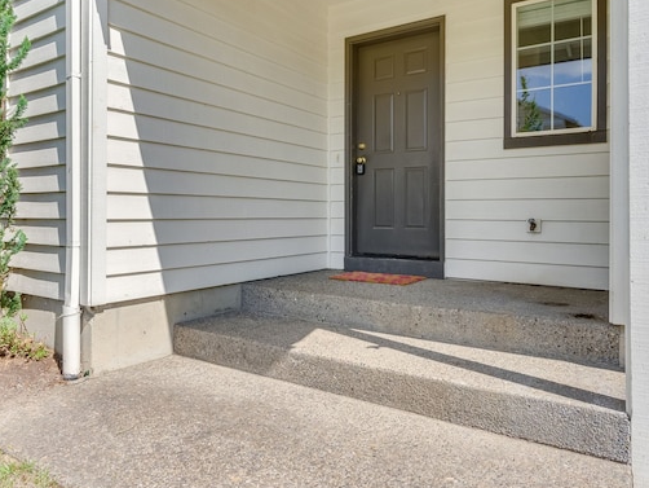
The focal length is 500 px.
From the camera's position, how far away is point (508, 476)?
1.75 metres

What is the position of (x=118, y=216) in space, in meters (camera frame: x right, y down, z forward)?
(-1.17, -0.16, 2.84)

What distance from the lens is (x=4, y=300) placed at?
324 centimetres

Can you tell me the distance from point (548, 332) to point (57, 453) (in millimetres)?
2235

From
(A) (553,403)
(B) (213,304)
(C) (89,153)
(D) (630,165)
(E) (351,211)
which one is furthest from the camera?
(E) (351,211)

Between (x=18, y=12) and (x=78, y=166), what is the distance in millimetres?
1261

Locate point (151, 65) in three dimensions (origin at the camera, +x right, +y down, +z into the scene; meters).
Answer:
(-1.04, -1.08, 2.98)

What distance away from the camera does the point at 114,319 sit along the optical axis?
2893mm

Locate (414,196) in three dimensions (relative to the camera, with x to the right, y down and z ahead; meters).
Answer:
(0.74, -0.40, 4.05)

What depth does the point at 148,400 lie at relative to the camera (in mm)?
2491

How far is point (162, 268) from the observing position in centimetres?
309

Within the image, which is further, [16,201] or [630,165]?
[16,201]

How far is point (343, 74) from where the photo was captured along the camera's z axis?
14.1 feet

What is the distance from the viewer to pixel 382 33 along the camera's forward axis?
4065mm

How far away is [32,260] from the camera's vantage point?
125 inches

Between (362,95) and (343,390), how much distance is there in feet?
9.03

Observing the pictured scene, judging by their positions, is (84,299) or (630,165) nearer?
(630,165)

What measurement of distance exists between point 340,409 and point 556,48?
9.20 ft

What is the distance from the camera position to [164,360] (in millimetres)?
3110

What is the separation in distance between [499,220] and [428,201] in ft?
2.01

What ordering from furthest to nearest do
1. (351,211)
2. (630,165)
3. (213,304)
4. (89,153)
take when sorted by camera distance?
(351,211) → (213,304) → (89,153) → (630,165)

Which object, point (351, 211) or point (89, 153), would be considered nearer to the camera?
point (89, 153)

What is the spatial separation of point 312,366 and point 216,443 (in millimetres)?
675
